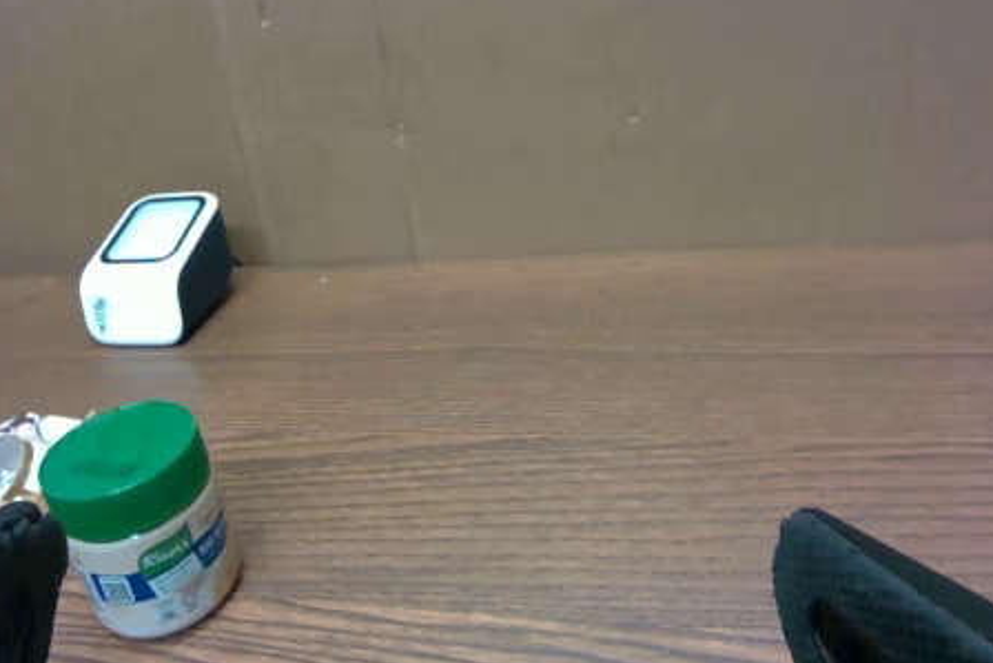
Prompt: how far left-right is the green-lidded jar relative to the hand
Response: From here, 0.126 m left.

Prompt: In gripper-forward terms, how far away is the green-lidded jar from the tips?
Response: That'd be 0.161 m.

